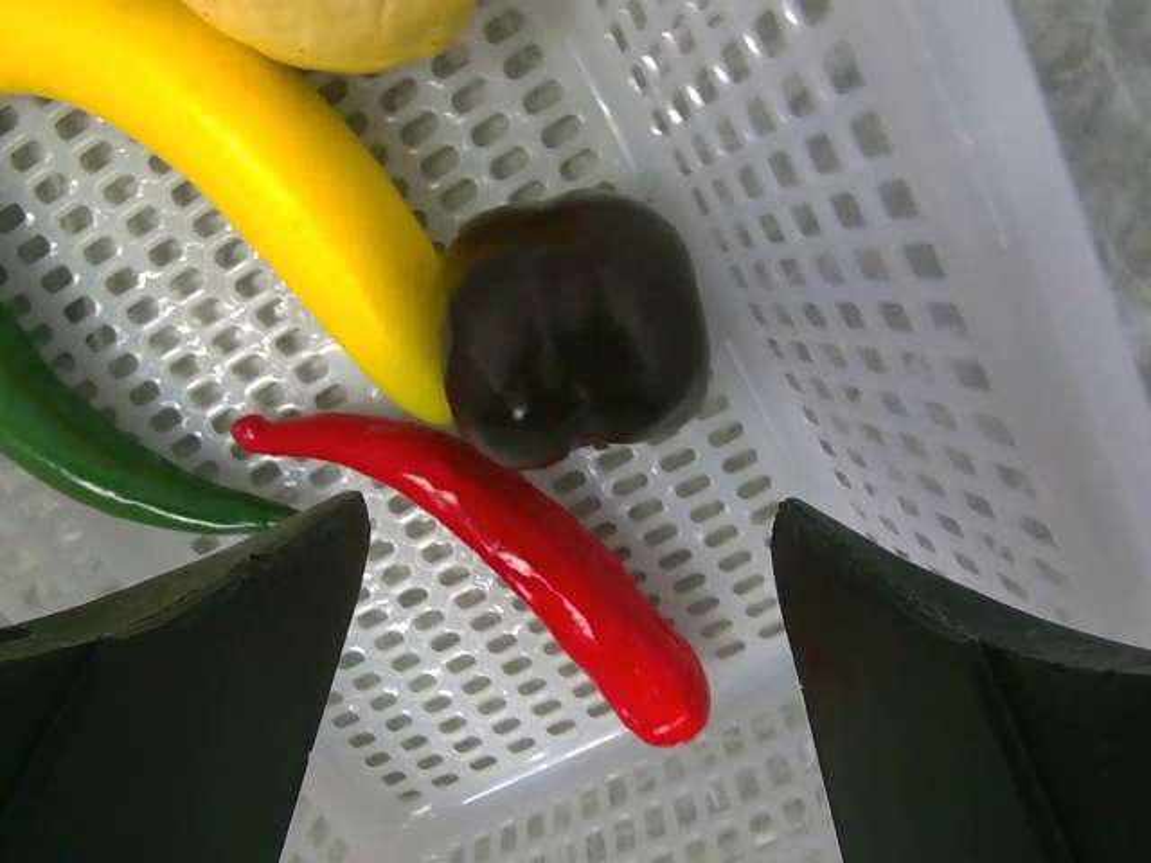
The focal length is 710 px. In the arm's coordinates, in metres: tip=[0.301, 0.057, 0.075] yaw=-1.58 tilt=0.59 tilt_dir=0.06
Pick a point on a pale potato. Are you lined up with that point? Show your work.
Pale potato: at (310, 35)
Spot straight below the gripper: (583, 432)
Offset right in the picture ≈ -0.047 m
Offset up in the picture ≈ 0.094 m
Picture right, in the arm's axes = (cos(yaw), sin(yaw)) = (cos(-1.58), sin(-1.58)) = (-0.009, -1.000)
Picture up, in the arm's axes = (-sin(yaw), cos(yaw)) = (1.000, -0.009)
Move = offset right · picture right + offset up · picture up = -0.047 · (-0.009, -1.000) + 0.094 · (1.000, -0.009) = (0.094, 0.046) m
Target = tip + move = (0.301, 0.057) + (0.094, 0.046) = (0.395, 0.103) m
Distance to move = √(0.094² + 0.046²) = 0.105 m
Lined up (within 0.02 m)? 0.105 ≥ 0.02, so no
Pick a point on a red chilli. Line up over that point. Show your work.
Red chilli: at (549, 558)
Spot straight below the gripper: (583, 432)
Offset right in the picture ≈ -0.007 m
Offset up in the picture ≈ -0.027 m
Picture right, in the arm's axes = (cos(yaw), sin(yaw)) = (cos(-1.58), sin(-1.58)) = (-0.009, -1.000)
Picture up, in the arm's axes = (-sin(yaw), cos(yaw)) = (1.000, -0.009)
Move = offset right · picture right + offset up · picture up = -0.007 · (-0.009, -1.000) + (-0.027) · (1.000, -0.009) = (-0.027, 0.007) m
Target = tip + move = (0.301, 0.057) + (-0.027, 0.007) = (0.274, 0.064) m
Distance to move = √((-0.027)² + 0.007²) = 0.028 m
Already lined up (within 0.02 m)? 0.028 ≥ 0.02, so no
